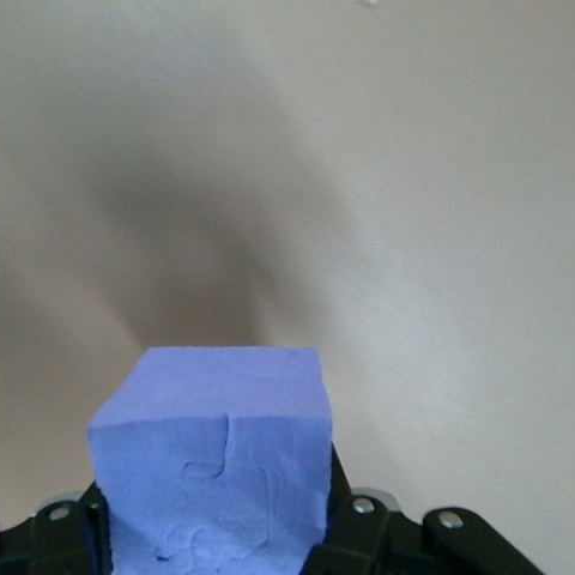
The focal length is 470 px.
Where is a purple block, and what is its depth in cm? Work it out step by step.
Pixel: (211, 449)
Edges: (92, 461), (330, 461)
Size in pixels = 330 - 92 = 238 px
True size ~ 5.8 cm
Depth = focal length * true size / size in pixels = 470 * 5.8 / 238 = 11.5 cm
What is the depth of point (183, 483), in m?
0.11
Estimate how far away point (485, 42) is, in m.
0.23
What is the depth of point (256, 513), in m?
0.11
